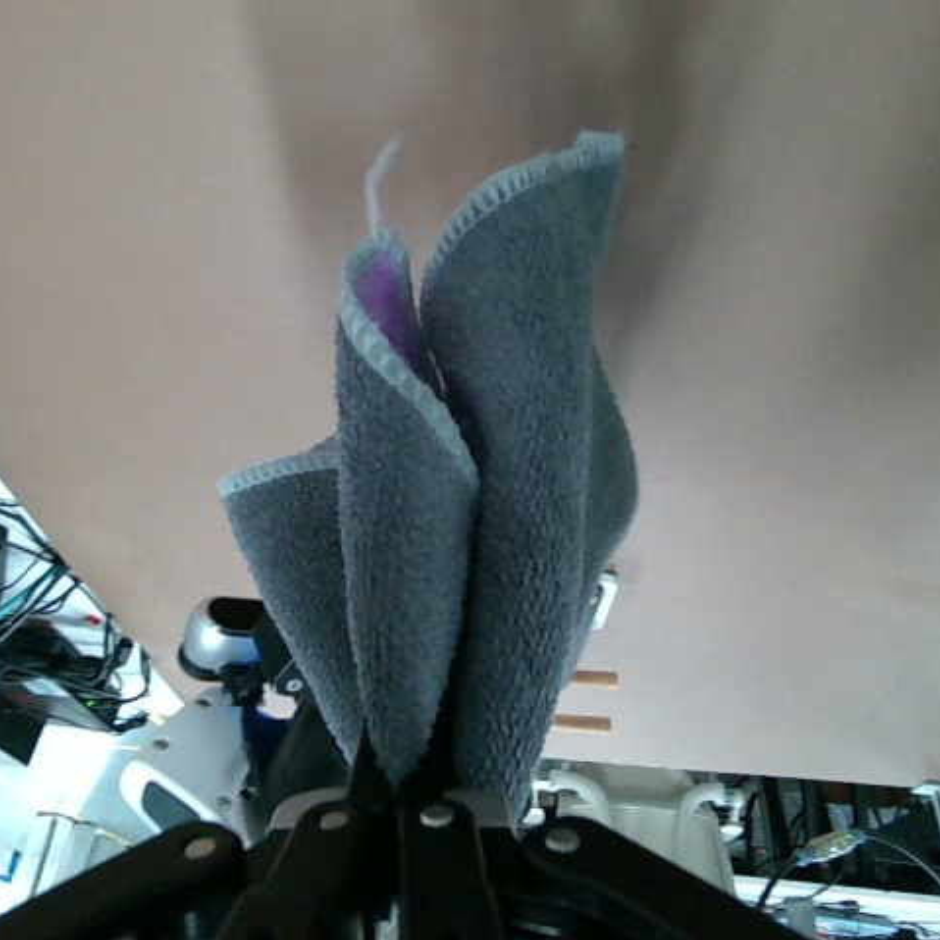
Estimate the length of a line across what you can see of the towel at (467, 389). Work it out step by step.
Physical size ≈ 13.3 cm
Opposite edges: (337, 741), (555, 154)
Size in pixels = √((555 - 337)² + (741 - 154)²) = 626 px
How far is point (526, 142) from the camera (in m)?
0.37
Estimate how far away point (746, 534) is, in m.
0.60
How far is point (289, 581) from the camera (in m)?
0.17
